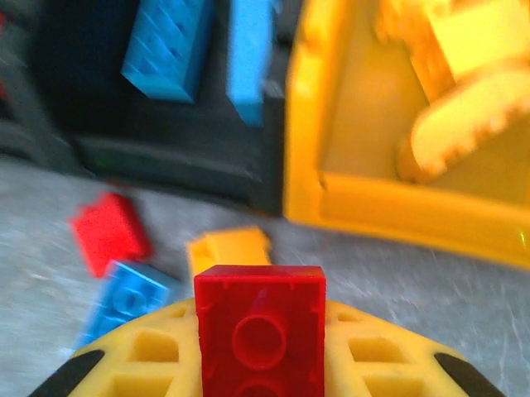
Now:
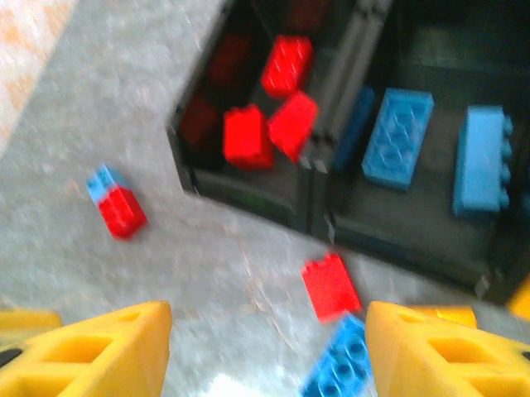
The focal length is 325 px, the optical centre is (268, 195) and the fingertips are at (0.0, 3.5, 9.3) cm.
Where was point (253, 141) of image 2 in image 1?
out of view
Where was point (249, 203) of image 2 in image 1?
out of view
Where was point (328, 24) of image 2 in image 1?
out of view
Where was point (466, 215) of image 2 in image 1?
[247, 118]
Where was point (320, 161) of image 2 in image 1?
[3, 48]
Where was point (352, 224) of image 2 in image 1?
[96, 143]
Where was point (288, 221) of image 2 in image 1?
[29, 155]
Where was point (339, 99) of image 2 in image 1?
out of view
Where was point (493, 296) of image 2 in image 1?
[268, 205]
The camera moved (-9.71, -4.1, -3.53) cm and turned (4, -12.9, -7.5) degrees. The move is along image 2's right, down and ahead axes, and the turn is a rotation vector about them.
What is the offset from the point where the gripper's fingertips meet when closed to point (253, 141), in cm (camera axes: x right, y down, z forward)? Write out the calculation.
In image 1: out of view, so can't triangulate
Depth by eye ≈ 26.5 cm
Right of the camera = (x − centre x) × depth / focal length = (253 − 268) × 26.5 / 325 = -1.2 cm
Down from the camera = (y − centre y) × depth / focal length = (141 − 195) × 26.5 / 325 = -4.4 cm
From the fingertips = (right, down, depth) − fingertips = (-1.2, -4.4, 26.5) − (0.0, 3.5, 9.3) = (-1.2, -7.9, 17.2) cm
Would the fingertips close on that exact spot? no
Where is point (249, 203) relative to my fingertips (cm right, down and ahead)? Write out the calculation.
In image 1: out of view, so can't triangulate
Depth by eye ≈ 25.2 cm
Right of the camera = (x − centre x) × depth / focal length = (249 − 268) × 25.2 / 325 = -1.5 cm
Down from the camera = (y − centre y) × depth / focal length = (203 − 195) × 25.2 / 325 = 0.6 cm
From the fingertips = (right, down, depth) − fingertips = (-1.5, 0.6, 25.2) − (0.0, 3.5, 9.3) = (-1.5, -2.9, 15.9) cm
Would the fingertips close on that exact spot? no
